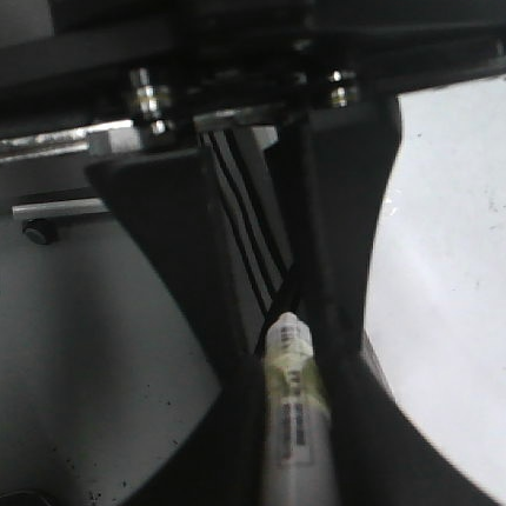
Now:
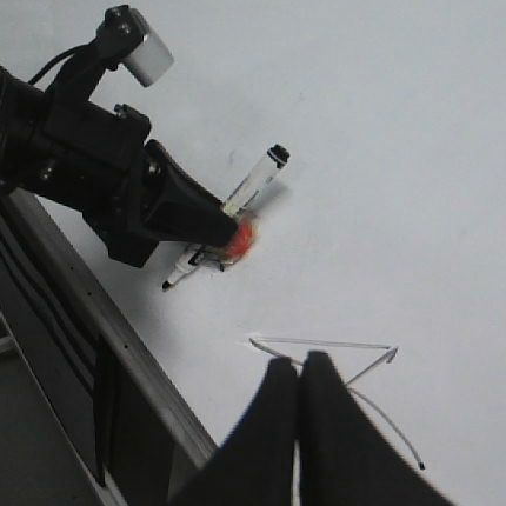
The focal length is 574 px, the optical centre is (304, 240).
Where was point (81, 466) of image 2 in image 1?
hidden
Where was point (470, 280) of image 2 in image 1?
out of view
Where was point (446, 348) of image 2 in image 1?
out of view
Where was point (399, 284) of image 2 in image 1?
out of view
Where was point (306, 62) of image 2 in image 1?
out of view
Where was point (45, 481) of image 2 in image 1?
[186, 336]
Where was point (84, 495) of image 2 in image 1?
hidden
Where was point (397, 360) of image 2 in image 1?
out of view
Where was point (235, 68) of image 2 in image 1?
out of view
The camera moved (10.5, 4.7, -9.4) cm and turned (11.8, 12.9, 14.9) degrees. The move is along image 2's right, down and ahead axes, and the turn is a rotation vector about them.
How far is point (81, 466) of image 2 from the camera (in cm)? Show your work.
Match in image 1: hidden, so can't triangulate
Depth by eye ≈ 80.7 cm
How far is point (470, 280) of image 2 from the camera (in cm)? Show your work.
Match in image 1: out of view, so can't triangulate
Depth by eye ≈ 34.2 cm
